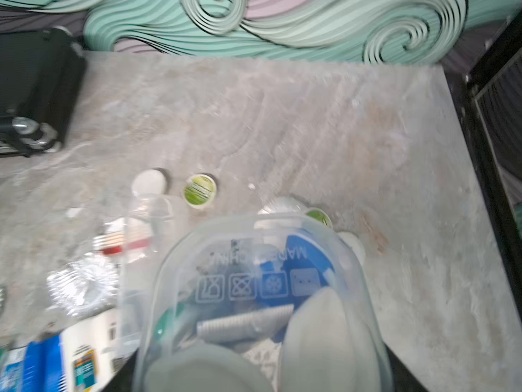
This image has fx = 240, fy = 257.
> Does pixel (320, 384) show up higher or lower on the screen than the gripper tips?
Pixel (320, 384) is lower in the picture.
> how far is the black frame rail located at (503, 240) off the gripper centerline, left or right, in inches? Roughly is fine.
That's 13 inches to the right.
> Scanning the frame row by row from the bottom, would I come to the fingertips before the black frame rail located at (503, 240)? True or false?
True.
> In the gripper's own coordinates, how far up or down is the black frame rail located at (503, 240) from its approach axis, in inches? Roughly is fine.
Move the gripper 4 inches down.
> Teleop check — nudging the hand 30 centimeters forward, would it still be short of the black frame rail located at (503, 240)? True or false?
False.
